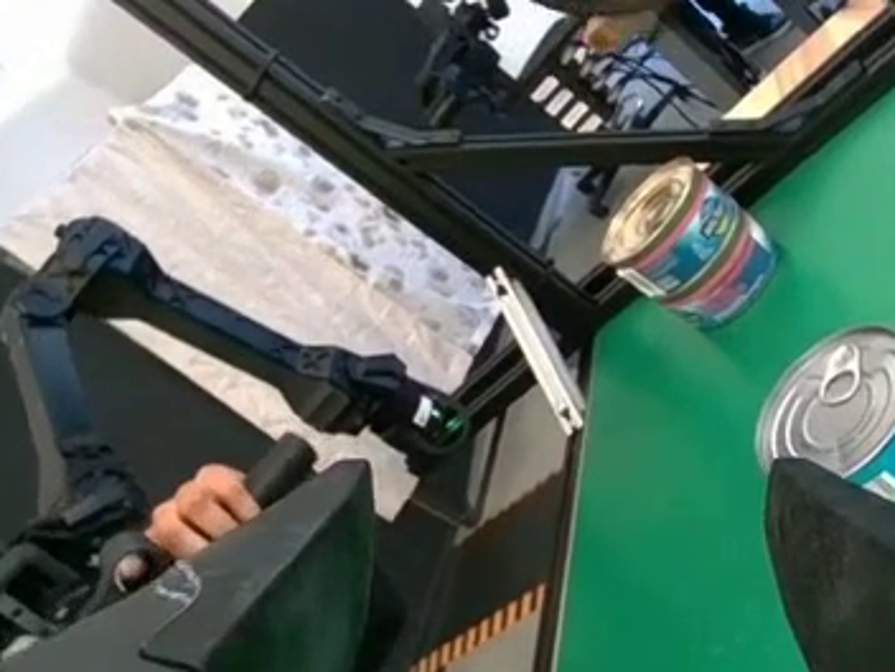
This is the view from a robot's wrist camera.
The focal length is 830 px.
Cropping away the half of the image without the silver lid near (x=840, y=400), which half would be kept, right or left?
=> right
If the silver lid were moved to the opposite side of the gripper, would it then be to the right of the gripper from the camera's view?
=> no
